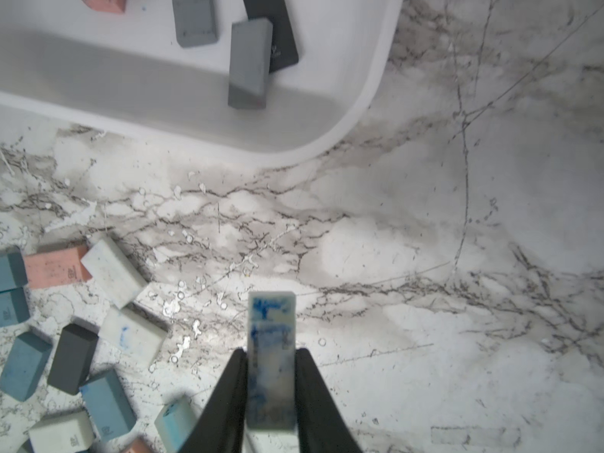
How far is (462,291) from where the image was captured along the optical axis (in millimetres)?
189

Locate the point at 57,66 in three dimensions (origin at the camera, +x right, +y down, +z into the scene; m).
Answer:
(-0.179, -0.109, 0.165)

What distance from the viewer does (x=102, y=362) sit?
0.607 ft

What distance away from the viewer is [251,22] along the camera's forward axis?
147 millimetres

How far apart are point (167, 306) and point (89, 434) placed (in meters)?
0.116

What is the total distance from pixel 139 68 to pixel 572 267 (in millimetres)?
316

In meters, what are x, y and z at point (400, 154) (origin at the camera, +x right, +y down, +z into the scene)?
(0.063, -0.045, 0.179)

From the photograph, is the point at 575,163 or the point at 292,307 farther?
the point at 575,163

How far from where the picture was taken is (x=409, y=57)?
173 mm

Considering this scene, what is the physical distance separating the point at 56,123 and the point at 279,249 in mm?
187

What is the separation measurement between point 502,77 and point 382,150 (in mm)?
83

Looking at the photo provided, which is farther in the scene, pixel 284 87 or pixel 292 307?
pixel 284 87

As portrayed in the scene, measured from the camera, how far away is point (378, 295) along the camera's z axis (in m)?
0.187

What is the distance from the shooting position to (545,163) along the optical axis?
18.3 centimetres

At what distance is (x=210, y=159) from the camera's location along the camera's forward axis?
0.572 feet

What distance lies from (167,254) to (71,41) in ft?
0.522

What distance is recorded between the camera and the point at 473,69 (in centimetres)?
17.5

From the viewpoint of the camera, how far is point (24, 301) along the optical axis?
0.176 metres

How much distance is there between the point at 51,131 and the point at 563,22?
349mm

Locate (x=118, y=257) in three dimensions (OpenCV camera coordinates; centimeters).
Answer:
(-13.2, 2.1, 17.1)
